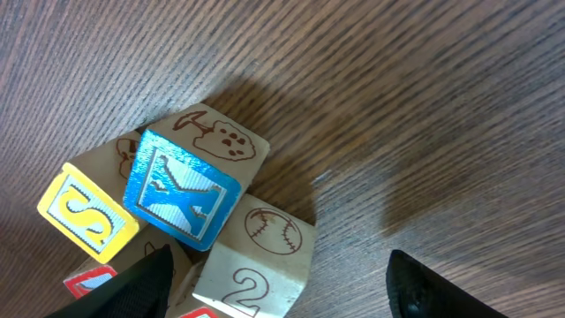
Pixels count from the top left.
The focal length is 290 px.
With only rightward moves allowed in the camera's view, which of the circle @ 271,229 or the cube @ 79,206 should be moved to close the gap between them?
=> The cube.
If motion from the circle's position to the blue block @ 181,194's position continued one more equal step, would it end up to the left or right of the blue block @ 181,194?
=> Left.
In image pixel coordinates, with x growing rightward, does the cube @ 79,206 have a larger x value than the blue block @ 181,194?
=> No.
